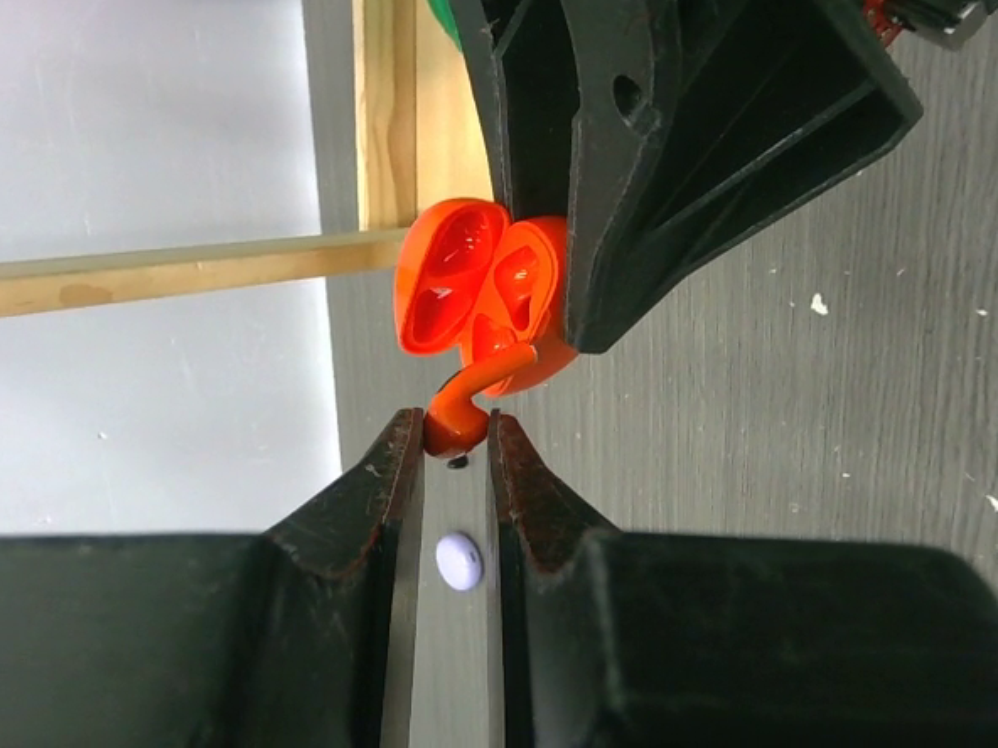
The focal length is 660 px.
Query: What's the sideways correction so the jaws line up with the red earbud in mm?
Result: right 3
